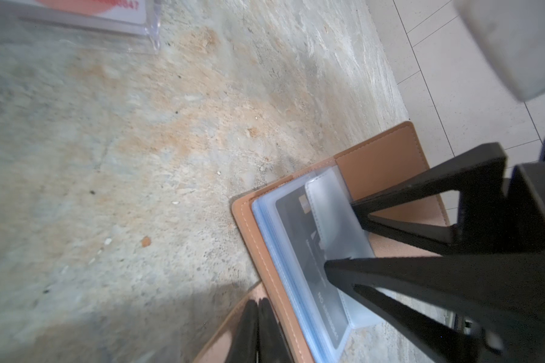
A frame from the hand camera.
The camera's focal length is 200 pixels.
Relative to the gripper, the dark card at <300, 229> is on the right.
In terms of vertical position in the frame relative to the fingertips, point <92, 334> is further down.
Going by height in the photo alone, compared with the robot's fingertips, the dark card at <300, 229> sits higher.
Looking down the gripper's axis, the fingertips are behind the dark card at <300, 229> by 0.04 m.
